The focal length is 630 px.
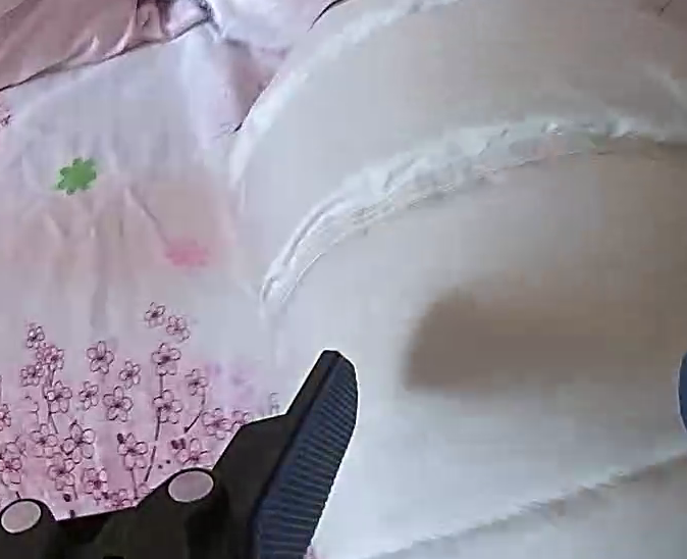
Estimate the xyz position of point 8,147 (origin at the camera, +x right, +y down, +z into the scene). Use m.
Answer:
(-0.198, -0.066, 0.321)

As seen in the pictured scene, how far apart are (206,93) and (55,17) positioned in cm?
10.8

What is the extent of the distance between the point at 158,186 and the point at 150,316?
7.5cm

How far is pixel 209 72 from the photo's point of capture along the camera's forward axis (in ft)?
1.202

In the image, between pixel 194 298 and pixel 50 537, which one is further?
pixel 194 298

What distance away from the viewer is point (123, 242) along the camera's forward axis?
30.6 cm

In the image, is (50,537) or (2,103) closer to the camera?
(50,537)

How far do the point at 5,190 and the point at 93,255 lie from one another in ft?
0.231

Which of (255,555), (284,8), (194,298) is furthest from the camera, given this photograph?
(284,8)

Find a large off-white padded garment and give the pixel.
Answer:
[555, 270]

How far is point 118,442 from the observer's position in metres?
0.259

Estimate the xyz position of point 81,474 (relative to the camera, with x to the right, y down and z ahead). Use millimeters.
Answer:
(-119, 85, 249)

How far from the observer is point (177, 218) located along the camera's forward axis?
1.039 feet

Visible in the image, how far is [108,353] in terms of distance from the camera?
0.278 meters

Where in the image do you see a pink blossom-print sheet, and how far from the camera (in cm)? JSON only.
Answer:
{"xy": [14, 351], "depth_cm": 27.0}

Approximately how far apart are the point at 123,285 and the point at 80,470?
0.299 feet

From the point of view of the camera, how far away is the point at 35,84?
1.126 ft

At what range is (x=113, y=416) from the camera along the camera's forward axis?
264 mm

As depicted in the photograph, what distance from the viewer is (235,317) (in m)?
0.295
